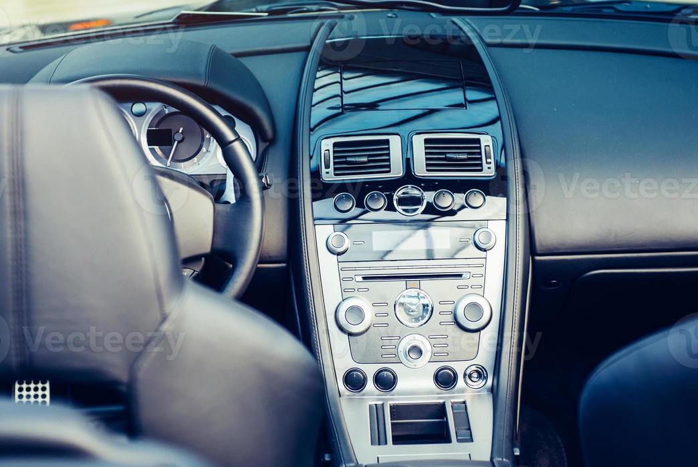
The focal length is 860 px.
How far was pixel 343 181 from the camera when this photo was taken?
2576mm

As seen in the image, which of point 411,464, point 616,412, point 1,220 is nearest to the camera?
point 1,220

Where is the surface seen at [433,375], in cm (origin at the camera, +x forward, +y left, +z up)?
(253, -25, -42)

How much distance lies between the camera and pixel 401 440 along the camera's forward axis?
2.45 metres

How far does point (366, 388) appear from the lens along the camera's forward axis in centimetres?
253

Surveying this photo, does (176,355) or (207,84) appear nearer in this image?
(176,355)

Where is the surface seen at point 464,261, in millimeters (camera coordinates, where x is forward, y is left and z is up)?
(2550, -343, -84)

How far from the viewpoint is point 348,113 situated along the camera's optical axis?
8.73 feet

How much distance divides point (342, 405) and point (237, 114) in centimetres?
91

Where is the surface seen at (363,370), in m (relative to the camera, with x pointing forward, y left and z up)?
(2.53, -0.04, -0.40)

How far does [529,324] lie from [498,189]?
60 centimetres

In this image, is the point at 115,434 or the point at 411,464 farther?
the point at 411,464

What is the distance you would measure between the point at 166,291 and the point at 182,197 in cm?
82

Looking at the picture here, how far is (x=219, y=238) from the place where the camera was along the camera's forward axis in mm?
2289

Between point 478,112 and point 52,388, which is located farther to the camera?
point 478,112

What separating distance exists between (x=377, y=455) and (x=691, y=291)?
1241mm

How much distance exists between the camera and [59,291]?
1382 millimetres

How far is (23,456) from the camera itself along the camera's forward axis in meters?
1.29

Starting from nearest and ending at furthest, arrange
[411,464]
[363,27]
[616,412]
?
1. [616,412]
2. [411,464]
3. [363,27]

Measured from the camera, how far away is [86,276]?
1.39 meters

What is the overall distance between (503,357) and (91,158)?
1.52 meters

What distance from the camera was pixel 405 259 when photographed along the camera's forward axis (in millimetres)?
2546

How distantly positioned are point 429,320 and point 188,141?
0.87m
